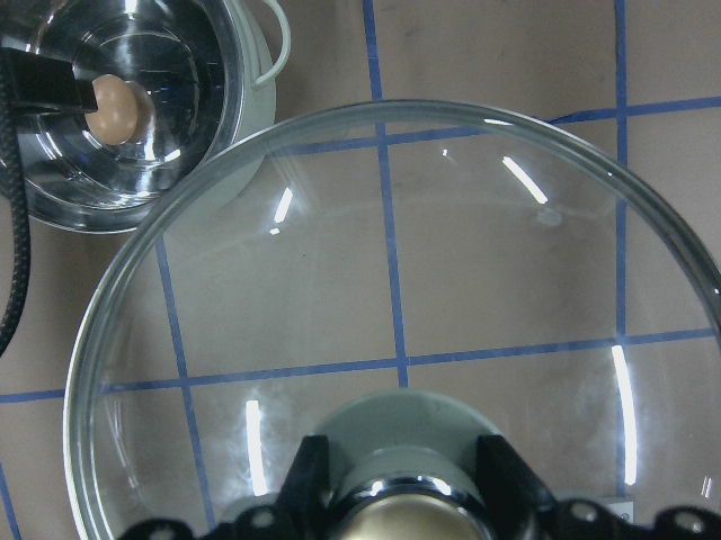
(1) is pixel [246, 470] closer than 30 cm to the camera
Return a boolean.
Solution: False
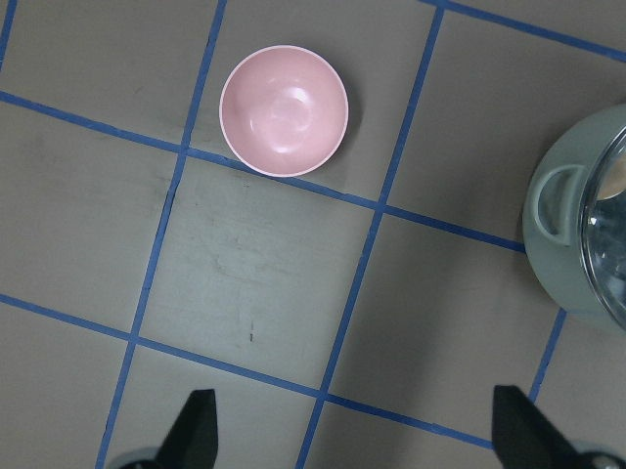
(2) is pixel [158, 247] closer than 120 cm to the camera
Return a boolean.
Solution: True
